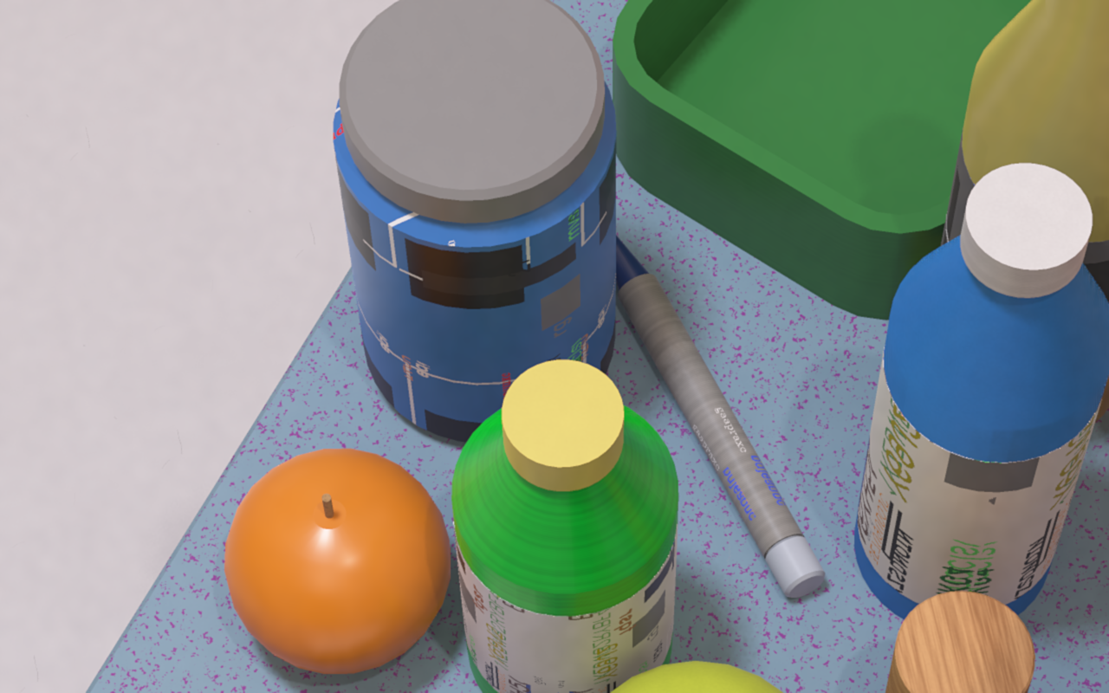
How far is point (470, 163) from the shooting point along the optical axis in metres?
0.760

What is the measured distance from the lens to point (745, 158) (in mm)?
863

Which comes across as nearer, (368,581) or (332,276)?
(368,581)

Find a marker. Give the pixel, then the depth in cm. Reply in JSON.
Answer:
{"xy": [716, 428], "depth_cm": 86.1}

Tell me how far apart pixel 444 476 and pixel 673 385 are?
0.073m

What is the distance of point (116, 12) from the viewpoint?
1767mm

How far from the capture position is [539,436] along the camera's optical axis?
719mm

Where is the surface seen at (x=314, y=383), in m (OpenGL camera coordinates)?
(-0.072, -0.011, -0.886)

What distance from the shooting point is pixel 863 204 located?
91.0cm

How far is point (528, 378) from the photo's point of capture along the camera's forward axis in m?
0.727

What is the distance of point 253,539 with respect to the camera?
0.803 m

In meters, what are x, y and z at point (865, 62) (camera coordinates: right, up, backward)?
(0.099, 0.090, -0.937)

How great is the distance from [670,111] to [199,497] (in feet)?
2.567

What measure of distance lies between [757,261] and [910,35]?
9.7 centimetres

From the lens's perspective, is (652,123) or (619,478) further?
(652,123)

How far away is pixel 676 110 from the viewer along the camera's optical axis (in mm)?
872

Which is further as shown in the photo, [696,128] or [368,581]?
[696,128]

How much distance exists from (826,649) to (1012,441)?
125 mm
